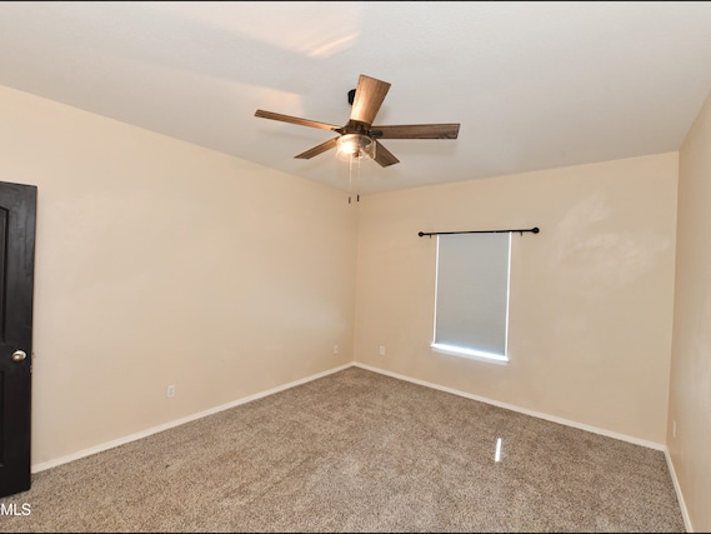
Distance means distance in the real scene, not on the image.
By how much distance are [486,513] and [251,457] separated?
5.29ft

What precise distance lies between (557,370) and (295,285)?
2.90 m

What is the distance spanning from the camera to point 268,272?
3532mm

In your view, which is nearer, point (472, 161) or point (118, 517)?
point (118, 517)

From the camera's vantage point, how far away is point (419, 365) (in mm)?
4129

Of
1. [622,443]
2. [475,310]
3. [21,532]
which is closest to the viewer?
[21,532]

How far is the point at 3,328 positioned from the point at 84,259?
62cm

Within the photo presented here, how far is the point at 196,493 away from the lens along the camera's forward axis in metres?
1.96

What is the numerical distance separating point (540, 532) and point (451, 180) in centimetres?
320

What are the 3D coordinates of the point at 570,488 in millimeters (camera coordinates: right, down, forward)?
(1419, 1467, 2187)

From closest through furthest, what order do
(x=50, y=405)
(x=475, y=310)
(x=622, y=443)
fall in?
(x=50, y=405) < (x=622, y=443) < (x=475, y=310)

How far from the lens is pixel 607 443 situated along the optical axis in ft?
9.37

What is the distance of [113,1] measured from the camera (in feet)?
4.38

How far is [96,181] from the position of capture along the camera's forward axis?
2299 millimetres

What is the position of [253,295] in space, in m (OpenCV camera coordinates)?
(-1.10, 0.31, 3.39)

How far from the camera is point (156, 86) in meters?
1.95

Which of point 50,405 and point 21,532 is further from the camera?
point 50,405

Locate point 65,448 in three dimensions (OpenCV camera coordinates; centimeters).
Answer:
(-207, 129, 220)

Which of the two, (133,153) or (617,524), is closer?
(617,524)

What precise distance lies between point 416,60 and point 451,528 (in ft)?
8.34

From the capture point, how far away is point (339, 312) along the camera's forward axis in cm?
446

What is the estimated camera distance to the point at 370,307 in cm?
459

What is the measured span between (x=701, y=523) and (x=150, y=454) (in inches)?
131
